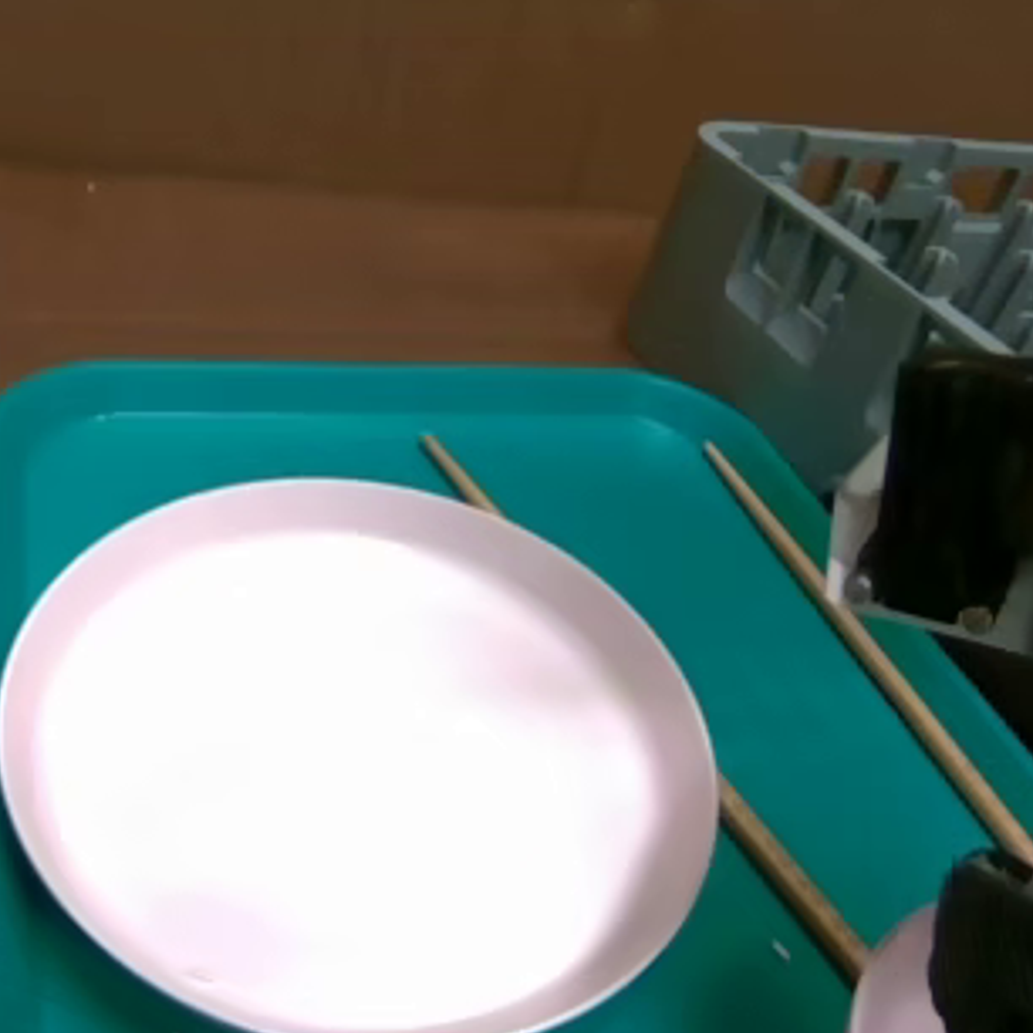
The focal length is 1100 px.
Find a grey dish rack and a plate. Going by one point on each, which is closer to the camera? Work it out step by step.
Grey dish rack: at (774, 305), depth ≈ 44.3 cm
Plate: at (362, 784), depth ≈ 28.6 cm
Comparison: 28.6 < 44.3
Closer: plate
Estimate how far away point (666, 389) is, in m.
0.458
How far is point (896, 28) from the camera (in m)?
0.630
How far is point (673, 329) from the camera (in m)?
0.496
